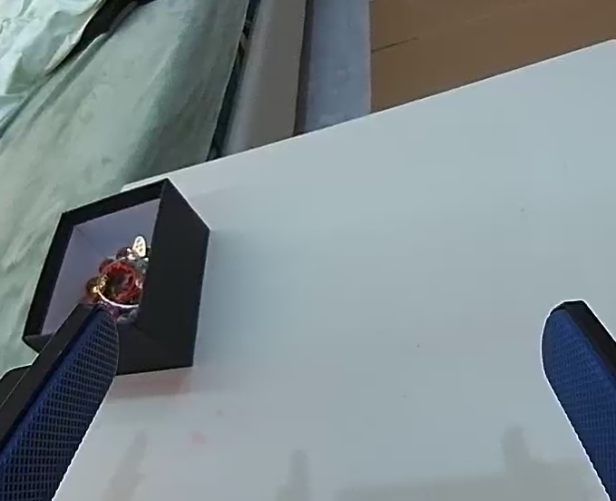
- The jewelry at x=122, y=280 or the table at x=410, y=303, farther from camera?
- The jewelry.
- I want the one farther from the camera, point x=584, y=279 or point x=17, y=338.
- Point x=17, y=338.
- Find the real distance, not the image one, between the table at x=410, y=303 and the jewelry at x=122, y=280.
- About 184 millimeters.
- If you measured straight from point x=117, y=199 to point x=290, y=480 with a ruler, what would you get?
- About 225 millimeters.
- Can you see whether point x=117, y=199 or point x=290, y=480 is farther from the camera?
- Point x=117, y=199.
